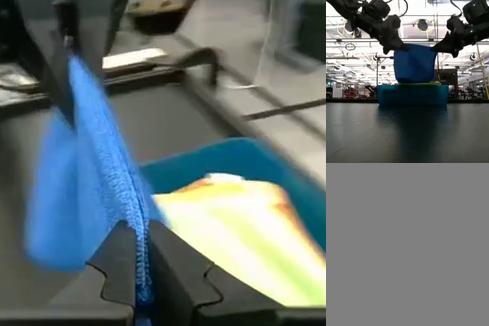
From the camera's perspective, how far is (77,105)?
0.154 metres

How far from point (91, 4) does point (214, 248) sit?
0.154 meters

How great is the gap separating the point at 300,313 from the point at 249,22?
11.631ft

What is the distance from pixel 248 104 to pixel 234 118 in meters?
1.762

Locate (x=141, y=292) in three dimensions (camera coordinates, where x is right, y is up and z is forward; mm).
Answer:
(-6, -33, 89)

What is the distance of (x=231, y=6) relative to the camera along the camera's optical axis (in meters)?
3.552

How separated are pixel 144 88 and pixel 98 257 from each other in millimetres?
546

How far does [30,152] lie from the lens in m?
0.461

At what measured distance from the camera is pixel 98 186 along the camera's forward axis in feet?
0.423

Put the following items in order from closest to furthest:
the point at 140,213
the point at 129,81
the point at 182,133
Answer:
the point at 140,213, the point at 182,133, the point at 129,81

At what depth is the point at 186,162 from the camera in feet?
1.119

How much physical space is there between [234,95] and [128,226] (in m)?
2.267

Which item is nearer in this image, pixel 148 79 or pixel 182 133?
pixel 182 133

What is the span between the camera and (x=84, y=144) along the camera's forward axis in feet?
0.477

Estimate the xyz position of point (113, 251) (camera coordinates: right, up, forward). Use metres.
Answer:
(-0.012, -0.021, 0.081)

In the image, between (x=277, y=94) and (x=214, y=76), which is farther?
(x=277, y=94)

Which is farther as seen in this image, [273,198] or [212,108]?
[212,108]

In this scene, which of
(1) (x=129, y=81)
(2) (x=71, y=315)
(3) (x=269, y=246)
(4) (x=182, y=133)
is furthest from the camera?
(1) (x=129, y=81)

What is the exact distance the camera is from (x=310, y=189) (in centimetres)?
30.8

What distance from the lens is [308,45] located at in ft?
8.291

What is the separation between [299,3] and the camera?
245.9 cm

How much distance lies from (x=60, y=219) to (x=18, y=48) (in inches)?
3.61

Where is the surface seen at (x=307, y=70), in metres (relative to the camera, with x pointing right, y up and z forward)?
(0.933, 0.608, 2.521)
